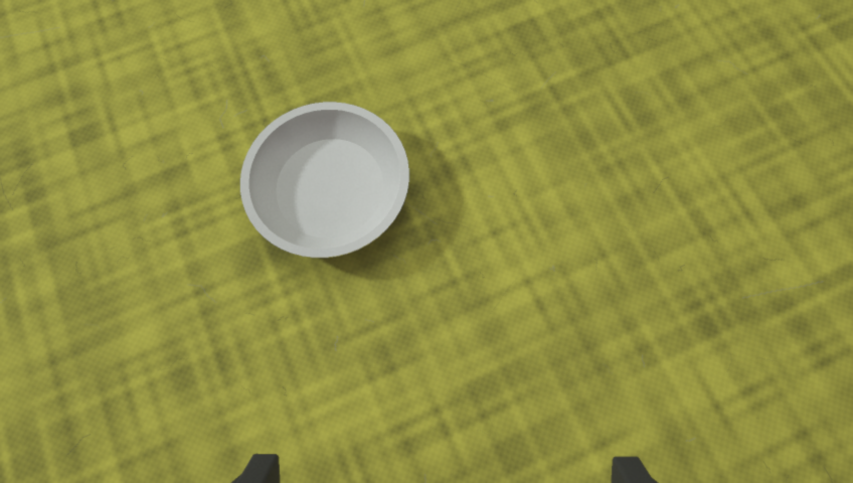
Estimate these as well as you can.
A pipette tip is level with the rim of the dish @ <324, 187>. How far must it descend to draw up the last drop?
1 cm

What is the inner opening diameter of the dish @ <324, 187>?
6 cm

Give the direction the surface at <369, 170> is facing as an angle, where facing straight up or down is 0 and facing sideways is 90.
0°

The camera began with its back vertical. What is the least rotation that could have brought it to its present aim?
72°

